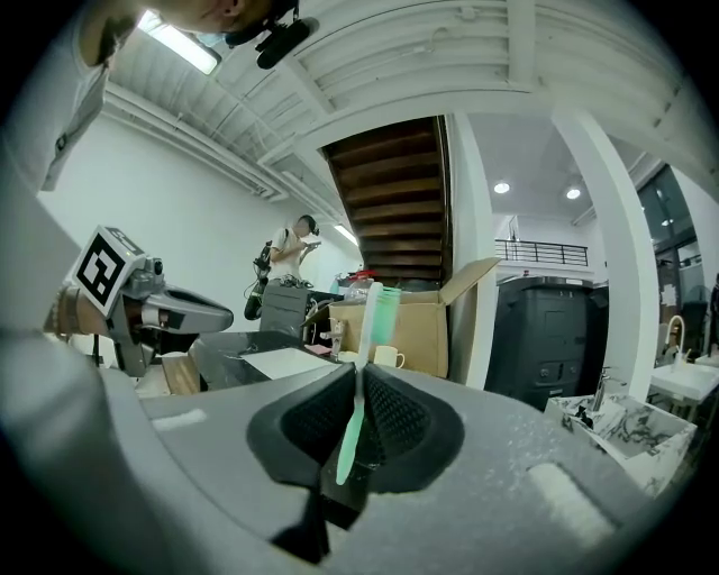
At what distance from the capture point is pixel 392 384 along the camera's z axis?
79mm

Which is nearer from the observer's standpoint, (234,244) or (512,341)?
(512,341)

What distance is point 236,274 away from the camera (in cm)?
206.7

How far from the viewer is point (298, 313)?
3.551 feet

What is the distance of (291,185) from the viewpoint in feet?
6.705

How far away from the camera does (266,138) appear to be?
1492 mm

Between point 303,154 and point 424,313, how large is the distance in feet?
6.478

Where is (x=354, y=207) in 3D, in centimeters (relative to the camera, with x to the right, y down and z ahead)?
(-8.4, -99.6, 212.5)

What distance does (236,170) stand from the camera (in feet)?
5.329

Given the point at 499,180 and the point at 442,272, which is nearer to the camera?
the point at 442,272

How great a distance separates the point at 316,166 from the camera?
1.729 m

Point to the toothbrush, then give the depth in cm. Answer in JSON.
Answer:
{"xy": [366, 328], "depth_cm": 10.1}

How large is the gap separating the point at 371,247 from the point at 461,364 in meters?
1.920

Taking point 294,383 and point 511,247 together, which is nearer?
point 294,383

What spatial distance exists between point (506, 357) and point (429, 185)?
166.4 centimetres

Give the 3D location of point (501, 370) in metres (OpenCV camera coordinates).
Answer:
(0.746, 0.464, 0.687)

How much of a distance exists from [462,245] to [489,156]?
126.70 inches

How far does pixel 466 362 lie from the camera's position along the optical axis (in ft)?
2.467
